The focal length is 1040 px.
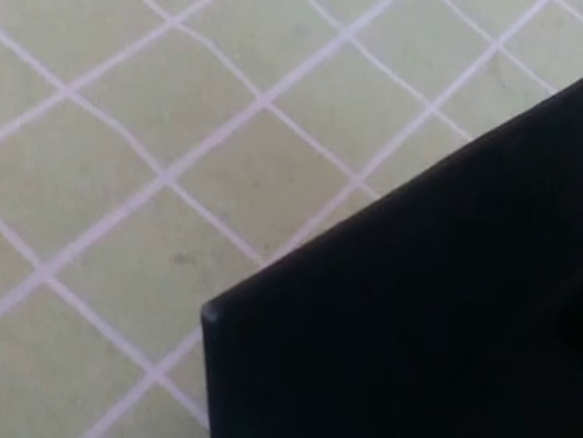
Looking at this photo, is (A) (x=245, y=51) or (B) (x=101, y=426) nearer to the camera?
(B) (x=101, y=426)

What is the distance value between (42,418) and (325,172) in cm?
11.7

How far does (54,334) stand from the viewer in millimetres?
273

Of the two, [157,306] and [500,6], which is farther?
[500,6]

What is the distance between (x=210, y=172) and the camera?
0.315 meters

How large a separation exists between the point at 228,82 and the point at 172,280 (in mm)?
77

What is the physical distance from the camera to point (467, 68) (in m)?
0.376

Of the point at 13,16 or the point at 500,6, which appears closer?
the point at 13,16

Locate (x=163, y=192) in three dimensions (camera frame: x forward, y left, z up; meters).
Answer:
(0.306, 0.037, 0.008)

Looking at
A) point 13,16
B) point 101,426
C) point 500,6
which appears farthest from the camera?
point 500,6

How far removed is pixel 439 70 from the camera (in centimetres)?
37.1

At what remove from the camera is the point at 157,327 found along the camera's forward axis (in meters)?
0.283

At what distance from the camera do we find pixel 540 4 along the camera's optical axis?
1.348ft

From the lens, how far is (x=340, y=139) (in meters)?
0.338

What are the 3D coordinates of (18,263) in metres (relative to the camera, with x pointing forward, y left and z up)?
(0.279, 0.071, -0.011)

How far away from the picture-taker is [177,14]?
0.349 meters

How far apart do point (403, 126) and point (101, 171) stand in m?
0.105

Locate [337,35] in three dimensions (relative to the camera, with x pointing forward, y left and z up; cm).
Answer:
(36.5, -1.6, 6.4)

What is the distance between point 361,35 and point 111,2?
0.284 feet

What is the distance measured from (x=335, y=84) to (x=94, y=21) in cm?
8.0

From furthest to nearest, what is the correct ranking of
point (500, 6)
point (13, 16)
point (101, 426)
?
1. point (500, 6)
2. point (13, 16)
3. point (101, 426)

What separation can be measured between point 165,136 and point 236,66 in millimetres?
41

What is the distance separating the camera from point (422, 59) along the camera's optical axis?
371 mm
